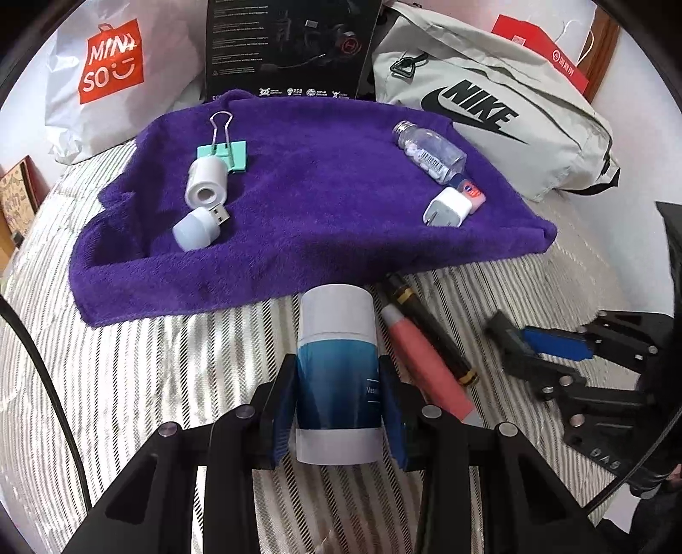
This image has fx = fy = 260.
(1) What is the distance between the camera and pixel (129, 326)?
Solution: 11.7 centimeters
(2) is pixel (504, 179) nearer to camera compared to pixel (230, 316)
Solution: No
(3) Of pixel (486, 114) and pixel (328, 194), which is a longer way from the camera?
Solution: Pixel (486, 114)
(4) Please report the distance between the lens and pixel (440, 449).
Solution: 6.1 centimeters
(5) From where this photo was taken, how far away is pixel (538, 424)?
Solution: 12.5 centimeters
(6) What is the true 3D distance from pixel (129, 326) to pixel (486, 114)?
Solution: 40.6 centimeters
